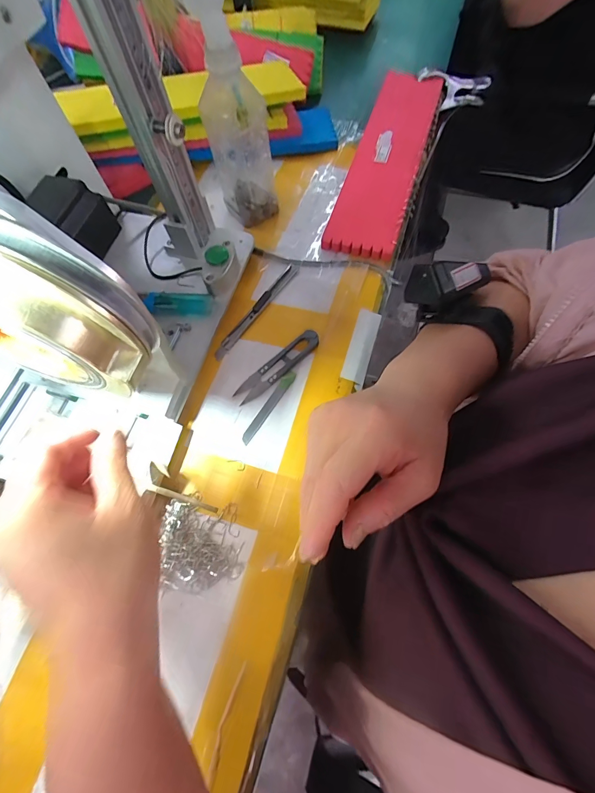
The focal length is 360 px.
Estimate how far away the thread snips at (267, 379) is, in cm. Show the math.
Edge pixels: (233, 398), (314, 331)
Physical span across the view ≈ 10.3 cm
Span in pixels = √((314 - 233)² + (398 - 331)²) = 105 px
Depth = focal length · physical span / span in pixels = 360 · 10.3 / 105 = 35.3 cm
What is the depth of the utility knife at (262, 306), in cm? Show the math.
Edge pixels: (296, 264), (215, 358)
Physical span across the view ≈ 13.2 cm
Span in pixels = √((296 - 215)² + (358 - 264)²) = 124 px
Depth = focal length · physical span / span in pixels = 360 · 13.2 / 124 = 38.3 cm
